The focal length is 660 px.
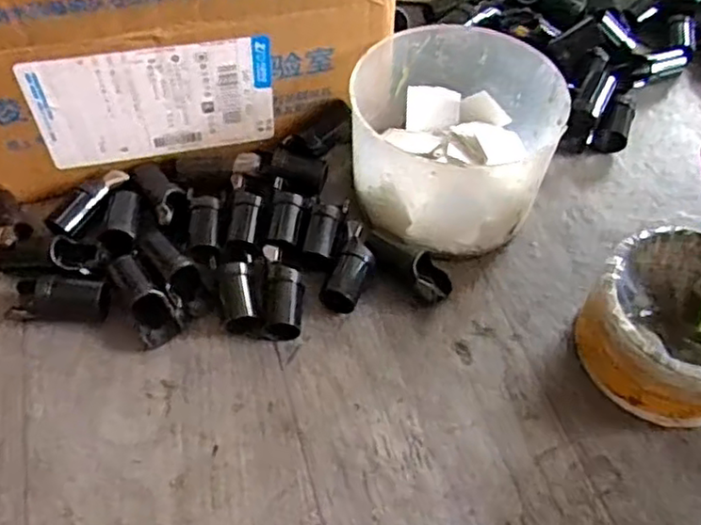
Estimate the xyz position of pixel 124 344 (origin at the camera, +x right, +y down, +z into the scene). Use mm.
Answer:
(-118, 43, 347)

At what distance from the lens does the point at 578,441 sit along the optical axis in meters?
0.320

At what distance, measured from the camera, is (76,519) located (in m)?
0.296

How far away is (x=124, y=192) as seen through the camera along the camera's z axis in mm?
389

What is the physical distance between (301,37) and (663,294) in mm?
232

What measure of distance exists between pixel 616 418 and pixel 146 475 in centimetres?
22.8

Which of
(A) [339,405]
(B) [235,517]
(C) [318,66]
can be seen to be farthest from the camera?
(C) [318,66]

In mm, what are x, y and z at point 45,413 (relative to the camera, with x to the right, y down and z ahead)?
(-150, 74, 326)

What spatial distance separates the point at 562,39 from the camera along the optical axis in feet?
1.480

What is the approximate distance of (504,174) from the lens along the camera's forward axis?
0.341 meters

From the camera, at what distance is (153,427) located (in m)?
0.322

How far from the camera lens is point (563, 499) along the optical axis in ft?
0.998

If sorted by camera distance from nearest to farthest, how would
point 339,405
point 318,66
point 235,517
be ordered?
point 235,517 < point 339,405 < point 318,66

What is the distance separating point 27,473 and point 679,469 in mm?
304

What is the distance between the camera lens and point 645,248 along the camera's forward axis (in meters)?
0.335

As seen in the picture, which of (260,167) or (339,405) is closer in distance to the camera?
(339,405)

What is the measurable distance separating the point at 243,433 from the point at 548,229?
0.694 feet

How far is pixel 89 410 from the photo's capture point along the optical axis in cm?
32.6

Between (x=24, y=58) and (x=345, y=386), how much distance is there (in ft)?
0.746

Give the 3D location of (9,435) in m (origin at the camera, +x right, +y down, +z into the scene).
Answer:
(-0.164, 0.083, 0.320)

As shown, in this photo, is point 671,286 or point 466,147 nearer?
point 671,286

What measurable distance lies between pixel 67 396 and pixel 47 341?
0.123ft
